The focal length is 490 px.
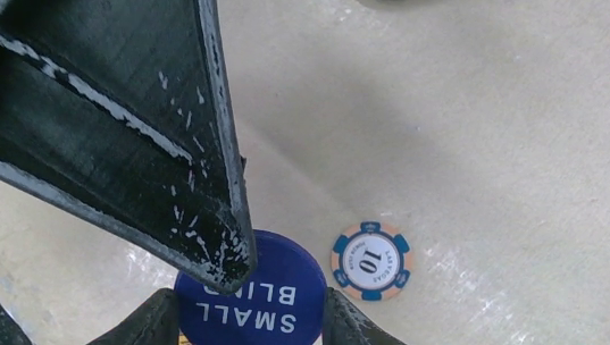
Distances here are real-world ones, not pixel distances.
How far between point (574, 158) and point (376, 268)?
107 millimetres

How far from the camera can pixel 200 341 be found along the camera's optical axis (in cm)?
14.4

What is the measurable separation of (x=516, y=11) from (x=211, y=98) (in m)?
0.206

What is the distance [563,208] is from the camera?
0.801 ft

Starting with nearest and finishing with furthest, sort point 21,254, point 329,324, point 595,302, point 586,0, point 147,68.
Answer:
point 147,68, point 329,324, point 595,302, point 586,0, point 21,254

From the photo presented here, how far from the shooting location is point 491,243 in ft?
0.808

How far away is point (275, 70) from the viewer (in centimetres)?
27.5

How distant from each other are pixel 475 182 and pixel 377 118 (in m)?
0.058

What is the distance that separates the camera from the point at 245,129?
273 mm

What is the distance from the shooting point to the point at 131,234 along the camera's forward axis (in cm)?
11.0

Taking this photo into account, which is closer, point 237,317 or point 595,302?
point 237,317

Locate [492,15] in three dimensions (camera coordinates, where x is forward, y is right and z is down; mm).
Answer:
(263, 93, -78)

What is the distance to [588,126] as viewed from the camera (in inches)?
9.78

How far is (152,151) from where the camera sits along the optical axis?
10.9 cm

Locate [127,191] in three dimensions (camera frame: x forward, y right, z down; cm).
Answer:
(10.9, -4.0, 0.4)

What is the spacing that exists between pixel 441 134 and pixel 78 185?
19.3cm

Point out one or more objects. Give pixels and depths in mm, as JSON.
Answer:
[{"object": "blue SMALL BLIND button", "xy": [269, 314], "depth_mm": 144}]

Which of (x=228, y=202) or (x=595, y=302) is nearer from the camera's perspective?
(x=228, y=202)
